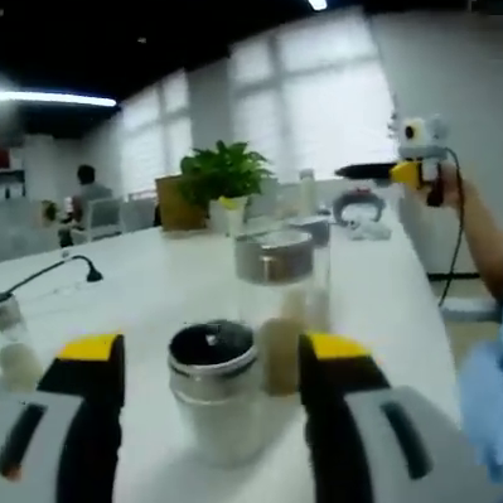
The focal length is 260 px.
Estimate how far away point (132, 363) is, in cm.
23.1
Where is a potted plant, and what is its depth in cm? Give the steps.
Location: (222, 175)
Opposite edges: (195, 206), (253, 151)
Size in pixels = √((253 - 195)² + (206 - 151)²) = 80 px
Actual size ≈ 33.3 cm
Depth = focal length × actual size / size in pixels = 260 × 33.3 / 80 = 108.2 cm
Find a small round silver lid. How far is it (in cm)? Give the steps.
Location: (270, 257)
Opposite edges: (235, 260), (311, 253)
Size in pixels = √((311 - 235)² + (260 - 253)²) = 76 px
Actual size ≈ 5.2 cm
Depth = focal length × actual size / size in pixels = 260 × 5.2 / 76 = 17.8 cm
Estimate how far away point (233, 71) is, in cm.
274.9
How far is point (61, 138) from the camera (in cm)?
461.8
